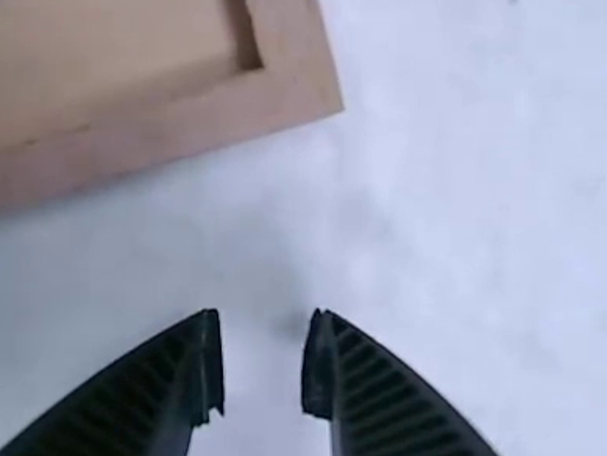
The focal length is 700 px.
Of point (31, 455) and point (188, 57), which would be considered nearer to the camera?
point (31, 455)

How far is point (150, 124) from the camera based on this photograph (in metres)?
0.115

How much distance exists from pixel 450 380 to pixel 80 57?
8.7 cm

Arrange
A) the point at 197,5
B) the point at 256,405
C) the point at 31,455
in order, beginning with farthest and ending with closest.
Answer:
the point at 256,405
the point at 197,5
the point at 31,455

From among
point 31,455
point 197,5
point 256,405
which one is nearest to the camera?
point 31,455

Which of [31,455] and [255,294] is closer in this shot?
[31,455]

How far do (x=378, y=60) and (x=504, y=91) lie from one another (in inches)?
0.84

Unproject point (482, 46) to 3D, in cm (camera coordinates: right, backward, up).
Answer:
(2.8, -11.4, 2.9)

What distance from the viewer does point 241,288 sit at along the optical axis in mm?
127

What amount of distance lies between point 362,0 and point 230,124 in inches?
1.12

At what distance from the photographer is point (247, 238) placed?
0.123 m

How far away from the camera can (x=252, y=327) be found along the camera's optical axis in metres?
0.129

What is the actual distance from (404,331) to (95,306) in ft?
0.187

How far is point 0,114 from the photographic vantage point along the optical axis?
0.113 m

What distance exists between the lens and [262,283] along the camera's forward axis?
0.415 feet

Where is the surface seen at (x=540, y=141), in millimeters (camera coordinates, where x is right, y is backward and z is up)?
(39, -120, 14)

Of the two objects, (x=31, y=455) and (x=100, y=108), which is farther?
(x=100, y=108)

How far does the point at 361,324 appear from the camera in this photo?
0.425ft

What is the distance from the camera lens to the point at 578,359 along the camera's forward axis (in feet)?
0.440

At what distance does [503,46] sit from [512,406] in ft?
0.220

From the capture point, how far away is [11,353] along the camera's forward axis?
5.10 inches

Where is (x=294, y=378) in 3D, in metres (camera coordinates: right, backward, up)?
(-0.002, -0.133, -0.028)

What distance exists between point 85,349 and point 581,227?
92 mm
